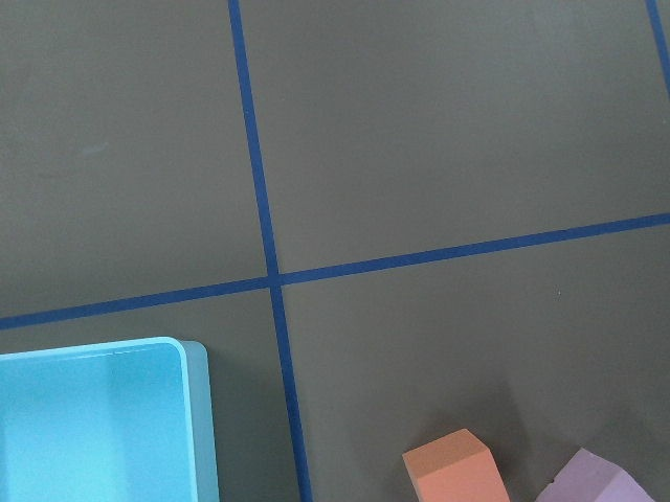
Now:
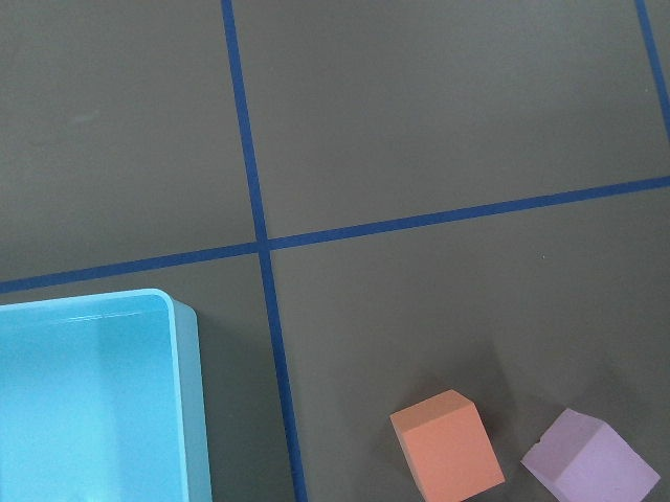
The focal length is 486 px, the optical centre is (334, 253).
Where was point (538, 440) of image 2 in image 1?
[552, 480]
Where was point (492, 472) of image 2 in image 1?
out of view
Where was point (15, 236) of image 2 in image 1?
[24, 270]
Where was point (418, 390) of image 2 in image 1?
[431, 429]
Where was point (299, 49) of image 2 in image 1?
[312, 80]
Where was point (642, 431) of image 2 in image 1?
[658, 471]
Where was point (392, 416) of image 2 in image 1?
[404, 455]
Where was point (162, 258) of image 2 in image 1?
[173, 293]
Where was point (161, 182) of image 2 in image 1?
[172, 215]
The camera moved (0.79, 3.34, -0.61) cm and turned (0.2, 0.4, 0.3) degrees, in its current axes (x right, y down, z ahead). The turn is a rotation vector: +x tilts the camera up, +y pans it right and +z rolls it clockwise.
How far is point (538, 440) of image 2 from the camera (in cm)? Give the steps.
In image 1: (552, 480)
Lens distortion: small
Without the rotation = (552, 480) rotated by (-0.2, -0.4, -0.3) degrees = (549, 480)
Disparity in y = 480 - 440 = 40 px
Pixels from centre = 480 - 253 = 227 px
Depth = (focal length * move down - pixels from centre * move ahead) / disparity = (486 * 3.34 - 227 * (-0.61)) / 40 = (1623.24 - (-138.47)) / 40 = 1761.71 / 40 = 44.0 cm
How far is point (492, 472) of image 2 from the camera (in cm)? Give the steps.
In image 1: out of view, so can't triangulate
Depth ≈ 36.6 cm
